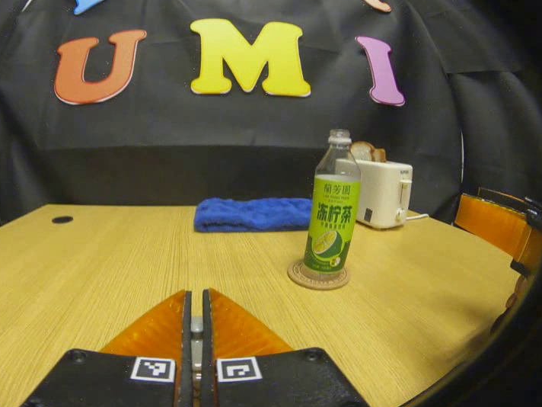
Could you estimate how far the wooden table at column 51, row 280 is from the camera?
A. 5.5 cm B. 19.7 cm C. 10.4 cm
B

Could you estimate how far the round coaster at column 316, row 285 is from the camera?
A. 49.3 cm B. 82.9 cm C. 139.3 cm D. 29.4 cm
D

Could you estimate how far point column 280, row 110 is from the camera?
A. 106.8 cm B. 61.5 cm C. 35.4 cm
B

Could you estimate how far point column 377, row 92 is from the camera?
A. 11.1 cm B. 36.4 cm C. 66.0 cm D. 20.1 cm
C

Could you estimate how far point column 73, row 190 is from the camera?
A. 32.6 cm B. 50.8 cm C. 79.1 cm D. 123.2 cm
B

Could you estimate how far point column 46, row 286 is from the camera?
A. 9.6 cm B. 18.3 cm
B

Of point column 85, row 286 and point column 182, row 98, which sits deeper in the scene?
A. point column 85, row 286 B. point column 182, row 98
B

